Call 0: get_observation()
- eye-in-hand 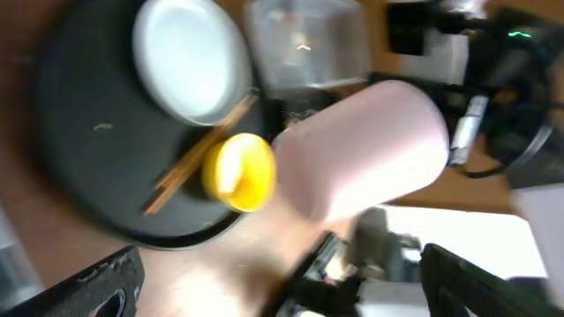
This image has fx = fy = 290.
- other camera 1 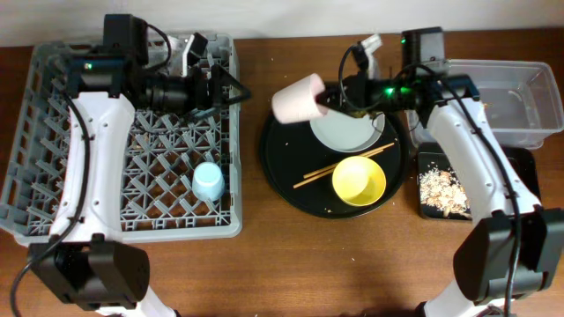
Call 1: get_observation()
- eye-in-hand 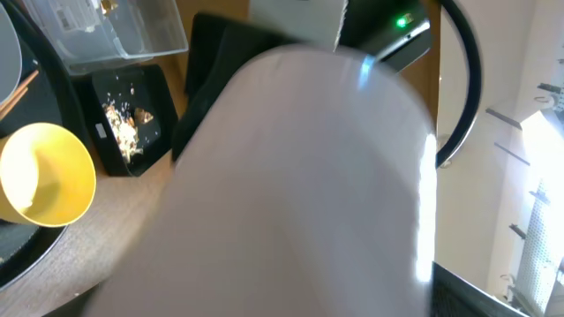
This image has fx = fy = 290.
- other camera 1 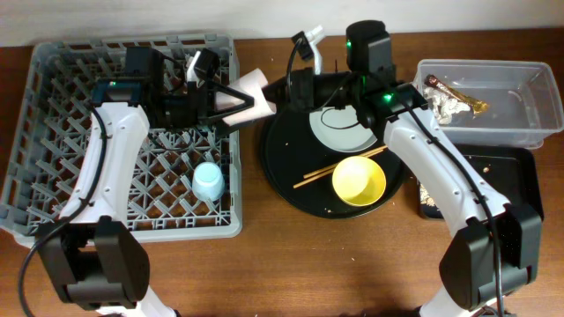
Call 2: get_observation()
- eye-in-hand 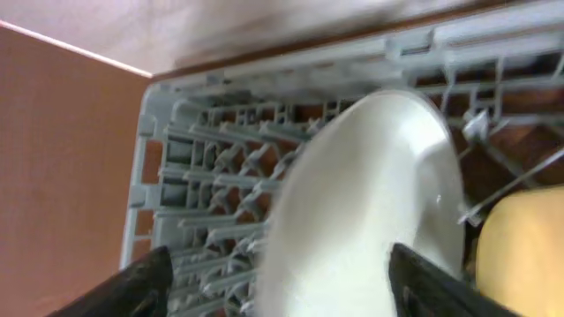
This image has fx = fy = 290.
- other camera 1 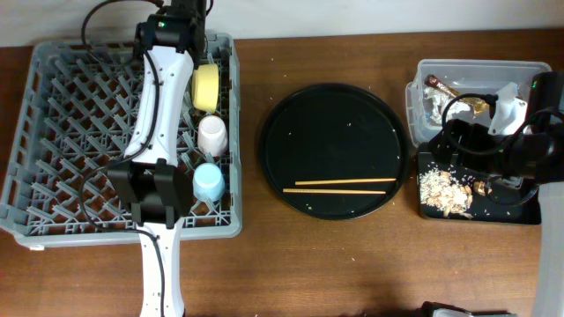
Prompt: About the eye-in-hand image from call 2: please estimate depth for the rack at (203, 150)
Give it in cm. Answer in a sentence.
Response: Looking through the camera, the rack at (203, 150) is about 42 cm away.

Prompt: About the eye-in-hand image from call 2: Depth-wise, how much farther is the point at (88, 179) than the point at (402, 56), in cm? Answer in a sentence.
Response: The point at (88, 179) is farther from the camera than the point at (402, 56) by 29 cm.

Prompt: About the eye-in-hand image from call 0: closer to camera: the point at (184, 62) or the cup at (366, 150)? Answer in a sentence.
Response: Between the point at (184, 62) and the cup at (366, 150), the one more in the foreground is the cup at (366, 150).

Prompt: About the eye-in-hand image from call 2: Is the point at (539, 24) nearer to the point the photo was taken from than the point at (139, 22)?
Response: yes

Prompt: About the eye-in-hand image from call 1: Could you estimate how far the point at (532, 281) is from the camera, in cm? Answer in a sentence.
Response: Measured from the camera, the point at (532, 281) is 237 cm away.

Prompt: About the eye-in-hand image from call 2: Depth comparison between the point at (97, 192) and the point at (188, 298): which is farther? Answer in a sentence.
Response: Ranking the point at (97, 192) and the point at (188, 298) by depth, the farther comes out as the point at (97, 192).

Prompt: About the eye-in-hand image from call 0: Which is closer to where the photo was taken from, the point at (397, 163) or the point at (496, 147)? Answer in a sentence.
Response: In the comparison between the point at (397, 163) and the point at (496, 147), the closer to the camera is the point at (397, 163).

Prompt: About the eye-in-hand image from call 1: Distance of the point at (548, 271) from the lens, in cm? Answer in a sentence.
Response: Judging by eye, the point at (548, 271) is 219 cm from the camera.

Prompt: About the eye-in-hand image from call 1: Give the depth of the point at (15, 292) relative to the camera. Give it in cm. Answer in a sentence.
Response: The distance between the camera and the point at (15, 292) comes out to 31 cm.

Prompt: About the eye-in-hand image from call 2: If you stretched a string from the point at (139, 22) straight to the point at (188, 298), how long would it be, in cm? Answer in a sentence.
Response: The direct distance between the point at (139, 22) and the point at (188, 298) works out to 38 cm.

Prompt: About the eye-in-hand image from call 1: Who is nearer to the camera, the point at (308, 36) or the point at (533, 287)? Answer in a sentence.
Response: Between the point at (308, 36) and the point at (533, 287), the one more in the foreground is the point at (308, 36).

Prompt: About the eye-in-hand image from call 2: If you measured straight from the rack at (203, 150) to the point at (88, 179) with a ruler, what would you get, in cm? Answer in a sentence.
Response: In the real scene, the rack at (203, 150) and the point at (88, 179) are separated by 24 cm, point to point.

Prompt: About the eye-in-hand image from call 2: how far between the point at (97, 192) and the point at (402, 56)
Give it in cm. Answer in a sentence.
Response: From the point at (97, 192) to the point at (402, 56) it is 53 cm.

